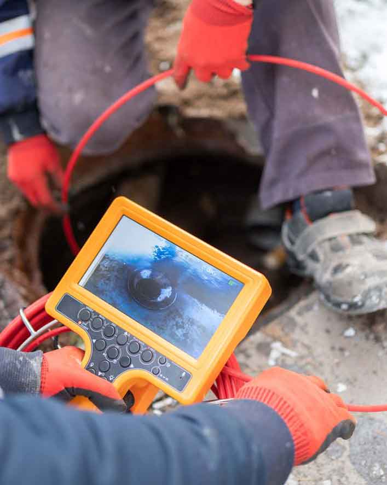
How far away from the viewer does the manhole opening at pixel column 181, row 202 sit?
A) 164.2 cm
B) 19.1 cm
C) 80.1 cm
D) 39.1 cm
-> A
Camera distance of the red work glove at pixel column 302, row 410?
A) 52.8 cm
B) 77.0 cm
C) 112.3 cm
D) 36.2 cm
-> B
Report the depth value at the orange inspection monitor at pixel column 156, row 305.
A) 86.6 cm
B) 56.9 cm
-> A
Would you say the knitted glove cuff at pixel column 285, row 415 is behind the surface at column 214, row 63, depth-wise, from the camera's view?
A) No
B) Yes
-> A
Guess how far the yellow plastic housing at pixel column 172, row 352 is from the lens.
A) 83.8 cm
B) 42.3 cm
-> A
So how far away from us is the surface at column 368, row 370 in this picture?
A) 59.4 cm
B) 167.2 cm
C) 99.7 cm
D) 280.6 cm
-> C
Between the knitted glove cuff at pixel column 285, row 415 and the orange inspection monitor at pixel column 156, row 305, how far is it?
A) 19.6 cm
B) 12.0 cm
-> A
